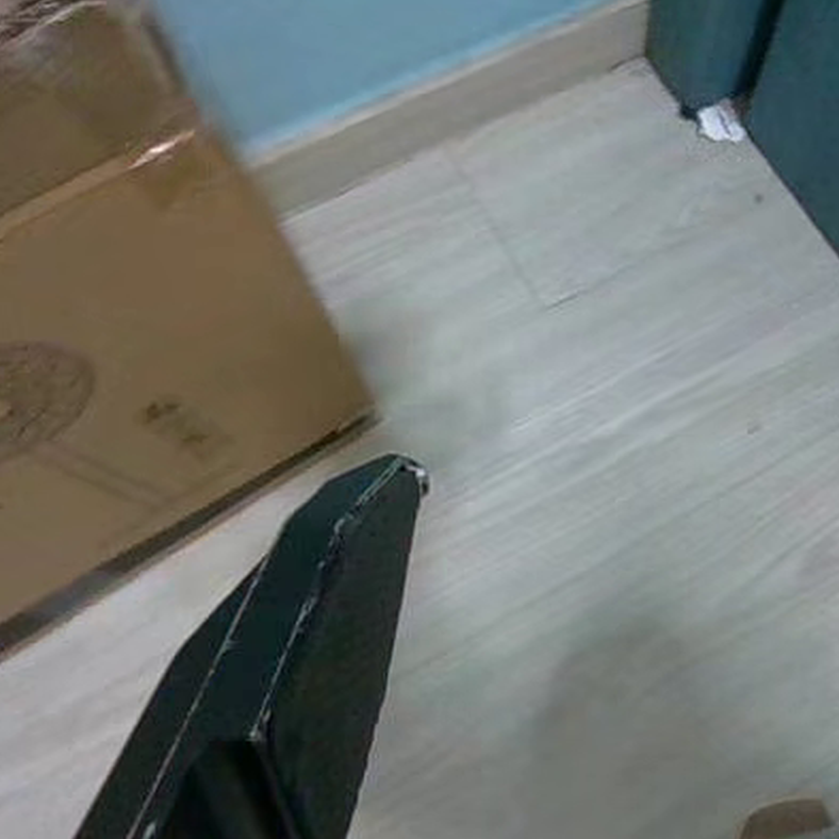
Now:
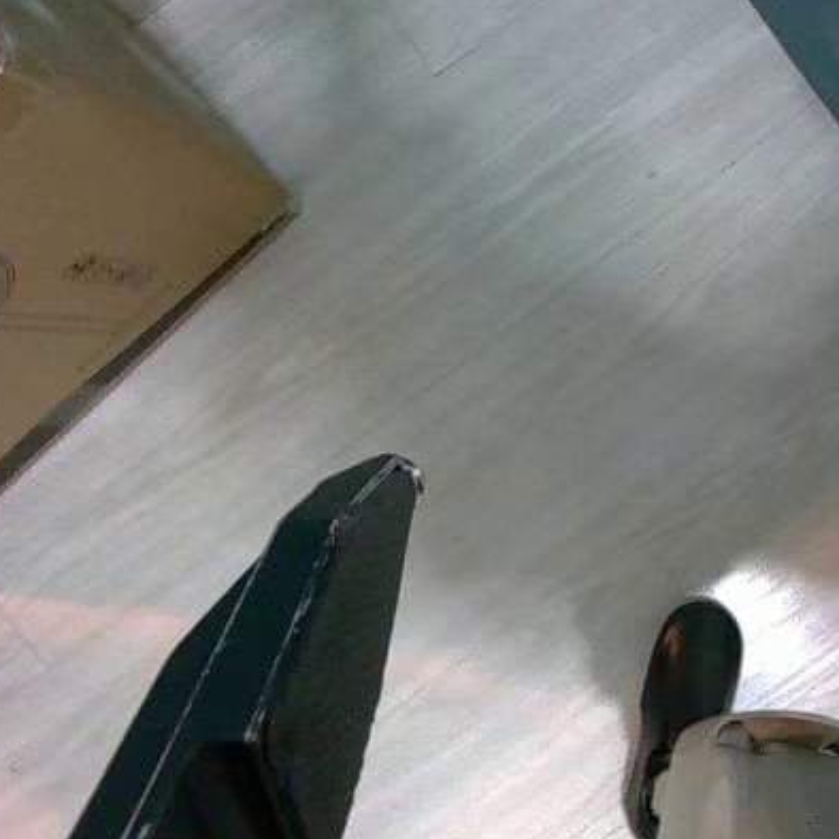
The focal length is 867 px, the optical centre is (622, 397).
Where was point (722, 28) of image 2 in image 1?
[829, 301]
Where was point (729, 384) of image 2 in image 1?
[830, 665]
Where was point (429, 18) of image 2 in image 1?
[545, 258]
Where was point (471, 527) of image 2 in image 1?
[508, 811]
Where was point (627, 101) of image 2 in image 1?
[735, 353]
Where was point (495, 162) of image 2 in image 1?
[592, 398]
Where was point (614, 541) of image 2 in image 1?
out of view
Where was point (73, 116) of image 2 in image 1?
[225, 223]
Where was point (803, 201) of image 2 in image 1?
out of view
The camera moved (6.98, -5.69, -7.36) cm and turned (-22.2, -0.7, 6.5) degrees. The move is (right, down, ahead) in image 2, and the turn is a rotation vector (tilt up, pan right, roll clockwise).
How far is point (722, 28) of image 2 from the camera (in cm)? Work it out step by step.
Match in image 1: (829, 301)
Lens distortion: small
With the camera's turn undone = (829, 301) rotated by (22.2, 0.7, -6.5) degrees = (835, -103)
Disparity in y = -103 - 28 = -131 px
Pixels from centre = -103 - 397 = -500 px
Depth = (focal length * move down - pixels from centre * move ahead) / disparity = (867 * (-5.69) - (-500) * (-7.36)) / (-131) = (-4933.23 - 3680) / (-131) = -8613.23 / (-131) = 65.7 cm
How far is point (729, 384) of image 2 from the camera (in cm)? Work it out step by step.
Match in image 1: (830, 665)
Lens distortion: small
With the camera's turn undone = (830, 665) rotated by (22.2, 0.7, -6.5) degrees = (843, 297)
Disparity in x = 843 - 729 = 114 px
Pixels from centre = 843 - 622 = 221 px
Depth = (focal length * move right - pixels from centre * move ahead) / disparity = (867 * 6.98 - 221 * (-7.36)) / 114 = (6051.66 - (-1626.56)) / 114 = 7678.22 / 114 = 67.4 cm
